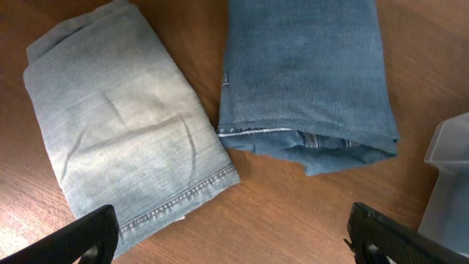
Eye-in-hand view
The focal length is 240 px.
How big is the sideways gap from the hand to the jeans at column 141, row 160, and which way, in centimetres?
left by 9.7 centimetres
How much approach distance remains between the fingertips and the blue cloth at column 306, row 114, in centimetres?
15.4 centimetres
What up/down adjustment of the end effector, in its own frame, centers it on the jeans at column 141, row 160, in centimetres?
down by 6.1 centimetres
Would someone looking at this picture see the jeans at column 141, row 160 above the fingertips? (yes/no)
yes
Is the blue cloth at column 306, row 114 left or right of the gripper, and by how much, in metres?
right by 0.072 metres
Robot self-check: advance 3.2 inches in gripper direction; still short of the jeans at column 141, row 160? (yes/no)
yes
